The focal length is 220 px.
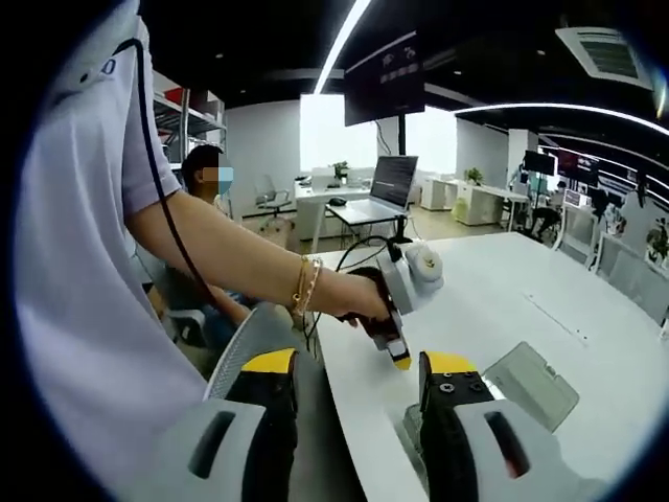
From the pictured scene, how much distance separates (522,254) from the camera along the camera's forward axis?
775 mm

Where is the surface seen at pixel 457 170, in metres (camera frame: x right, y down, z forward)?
(2.783, -2.199, 5.016)

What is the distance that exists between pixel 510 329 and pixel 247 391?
21.06 inches

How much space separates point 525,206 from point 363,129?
12.570 ft

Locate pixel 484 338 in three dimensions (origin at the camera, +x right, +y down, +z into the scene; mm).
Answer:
(284, 178, 384)

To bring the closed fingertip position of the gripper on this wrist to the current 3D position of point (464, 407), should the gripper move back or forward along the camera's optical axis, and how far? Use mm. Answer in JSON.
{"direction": "back", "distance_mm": 74}

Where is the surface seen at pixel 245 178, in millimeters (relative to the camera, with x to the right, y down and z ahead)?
(-2306, -1667, 4204)

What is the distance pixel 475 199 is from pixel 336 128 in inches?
126.38

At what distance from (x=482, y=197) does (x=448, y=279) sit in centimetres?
391.6

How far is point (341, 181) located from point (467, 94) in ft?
12.249

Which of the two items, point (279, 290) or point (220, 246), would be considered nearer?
point (220, 246)

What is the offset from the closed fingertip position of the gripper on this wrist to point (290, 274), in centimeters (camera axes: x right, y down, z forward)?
(-7.5, -3.5, 9.6)

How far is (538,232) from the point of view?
3.238 meters

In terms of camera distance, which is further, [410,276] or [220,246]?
[410,276]

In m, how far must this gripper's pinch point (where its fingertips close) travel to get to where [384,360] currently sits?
0.275

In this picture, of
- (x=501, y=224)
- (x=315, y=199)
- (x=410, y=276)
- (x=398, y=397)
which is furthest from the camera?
(x=501, y=224)

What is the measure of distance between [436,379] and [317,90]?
4823 millimetres

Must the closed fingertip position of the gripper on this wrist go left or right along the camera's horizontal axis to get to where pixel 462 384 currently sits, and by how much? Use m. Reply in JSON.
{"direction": "right", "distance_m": 0.033}

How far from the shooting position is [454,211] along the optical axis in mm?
4046

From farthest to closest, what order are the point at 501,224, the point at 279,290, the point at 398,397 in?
the point at 501,224
the point at 398,397
the point at 279,290

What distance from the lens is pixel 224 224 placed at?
0.650 feet

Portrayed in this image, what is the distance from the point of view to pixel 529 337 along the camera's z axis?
0.356 meters

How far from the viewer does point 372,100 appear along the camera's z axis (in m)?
0.817

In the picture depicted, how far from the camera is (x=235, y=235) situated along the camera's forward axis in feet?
0.659

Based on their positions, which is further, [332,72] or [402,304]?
[332,72]

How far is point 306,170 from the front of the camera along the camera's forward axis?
14.599 feet

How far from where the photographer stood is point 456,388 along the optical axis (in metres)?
0.067
